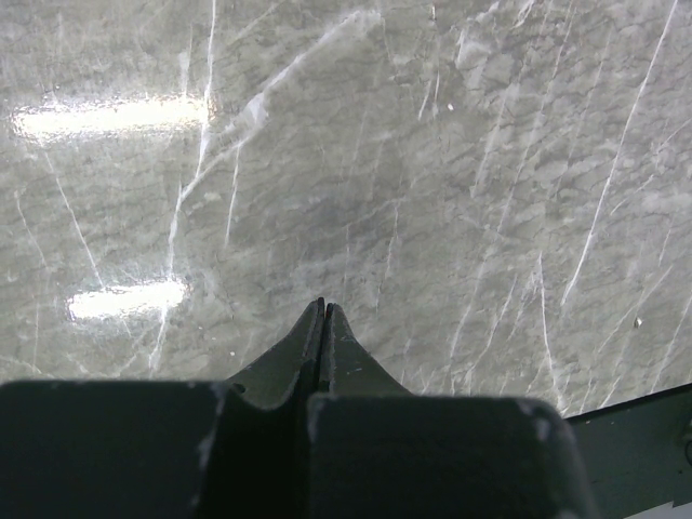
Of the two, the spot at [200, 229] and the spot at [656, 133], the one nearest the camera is the spot at [200, 229].
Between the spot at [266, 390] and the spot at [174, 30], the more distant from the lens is the spot at [174, 30].
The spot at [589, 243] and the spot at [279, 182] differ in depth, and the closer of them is the spot at [279, 182].
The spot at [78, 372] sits 25 cm from the camera.
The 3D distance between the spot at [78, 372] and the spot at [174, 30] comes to 20 cm.
